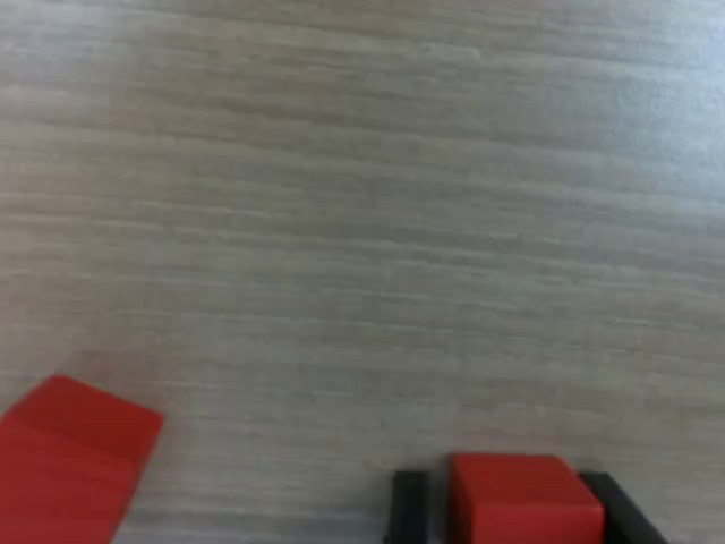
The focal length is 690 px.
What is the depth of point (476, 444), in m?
0.157
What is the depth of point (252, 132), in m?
0.144
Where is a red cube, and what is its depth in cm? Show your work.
Pixel: (506, 499)
Opposite edges: (449, 498), (596, 498)
Span in the image = 596 − 449 = 147 px
Actual span ≈ 3.0 cm
Depth = focal length × actual span / span in the image = 690 × 3.0 / 147 = 14.1 cm
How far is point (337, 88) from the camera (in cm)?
14.4
